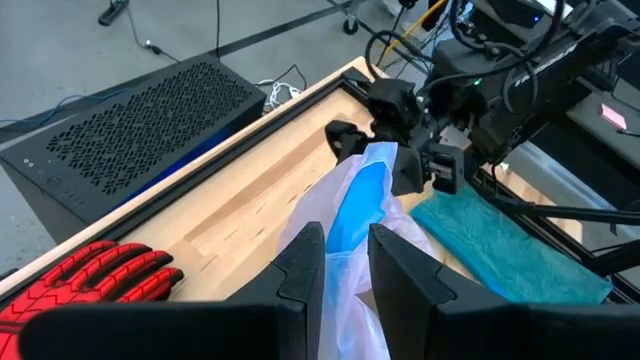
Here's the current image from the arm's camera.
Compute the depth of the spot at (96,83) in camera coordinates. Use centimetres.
Roughly 154.6 cm from the viewpoint.

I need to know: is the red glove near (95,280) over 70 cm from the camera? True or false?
false

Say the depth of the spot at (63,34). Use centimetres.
Maybe 165.0 cm.

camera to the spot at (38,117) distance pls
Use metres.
Close to 1.349 m.

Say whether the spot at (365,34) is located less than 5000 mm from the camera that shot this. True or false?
true

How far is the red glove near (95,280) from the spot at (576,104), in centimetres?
About 113.9 cm apart.

